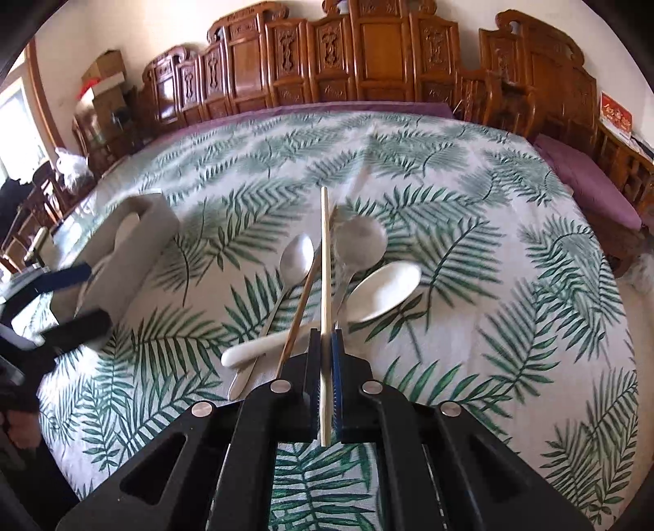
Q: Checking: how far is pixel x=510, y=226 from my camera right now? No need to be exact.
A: About 21 cm.
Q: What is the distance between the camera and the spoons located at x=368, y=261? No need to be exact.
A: About 19 cm.
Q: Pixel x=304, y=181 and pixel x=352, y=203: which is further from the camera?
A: Pixel x=304, y=181.
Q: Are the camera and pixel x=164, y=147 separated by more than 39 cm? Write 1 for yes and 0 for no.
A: 1
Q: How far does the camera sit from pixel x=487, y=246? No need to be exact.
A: About 20 cm.
